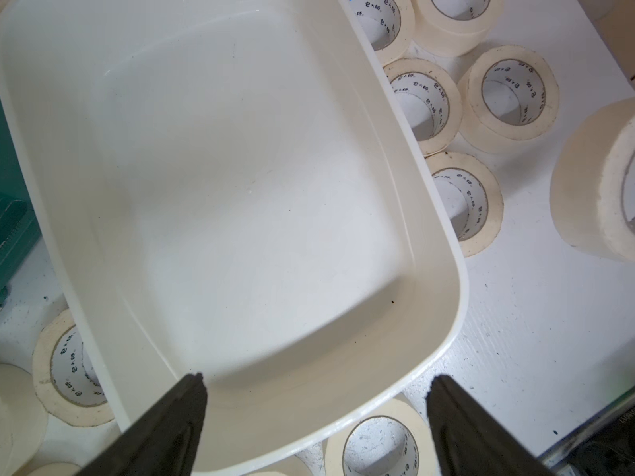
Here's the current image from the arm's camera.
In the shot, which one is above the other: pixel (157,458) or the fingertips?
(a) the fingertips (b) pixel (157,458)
a
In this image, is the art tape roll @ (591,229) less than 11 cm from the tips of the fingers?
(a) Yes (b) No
b
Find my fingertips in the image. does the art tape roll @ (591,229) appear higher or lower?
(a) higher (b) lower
a
